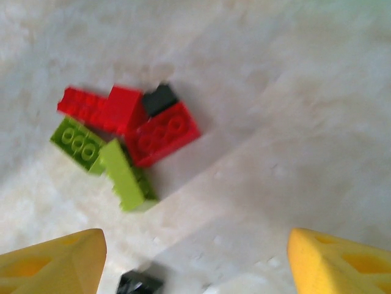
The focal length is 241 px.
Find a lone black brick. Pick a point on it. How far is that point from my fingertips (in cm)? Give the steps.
Where the fingertips would meet: pixel (197, 240), depth ~ 9.3 cm
Lone black brick: pixel (139, 283), depth ~ 18.9 cm
Forward = object depth - fingertip depth = 18.9 - 9.3 = 9.6 cm
Right of the fingertips ~ -4.5 cm
Down from the fingertips ~ 7.1 cm
Total distance = sqrt(forward**2 + right**2 + down**2) = sqrt(9.6**2 + (-4.5)**2 + 7.1**2) = 12.8 cm
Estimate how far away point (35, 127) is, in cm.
28.3
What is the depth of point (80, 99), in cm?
24.8
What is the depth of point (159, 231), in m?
0.217
